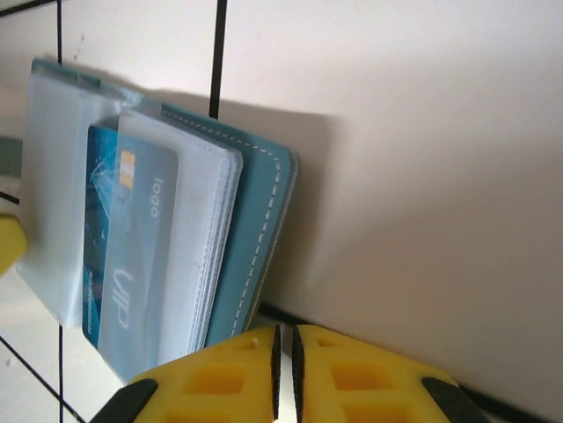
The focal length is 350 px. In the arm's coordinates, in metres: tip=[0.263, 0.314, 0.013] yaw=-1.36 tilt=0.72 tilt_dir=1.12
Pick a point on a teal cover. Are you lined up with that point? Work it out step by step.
Teal cover: at (255, 238)
Spot straight below the gripper: (294, 340)
Error right in the image ≈ -0.003 m
Error up in the image ≈ 0.029 m
Image right, in the arm's axes = (cos(yaw), sin(yaw)) = (cos(-1.36), sin(-1.36)) = (0.209, -0.978)
Image up, in the arm's axes = (-sin(yaw), cos(yaw)) = (0.978, 0.209)
Move = error right × image right + error up × image up = -0.003 × (0.209, -0.978) + 0.029 × (0.978, 0.209) = (0.028, 0.009) m
New position = tip + move = (0.263, 0.314) + (0.028, 0.009) = (0.291, 0.323) m
Length of the move = √(0.028² + 0.009²) = 0.029 m
Lined up (within 0.02 m)? 0.029 ≥ 0.02, so no
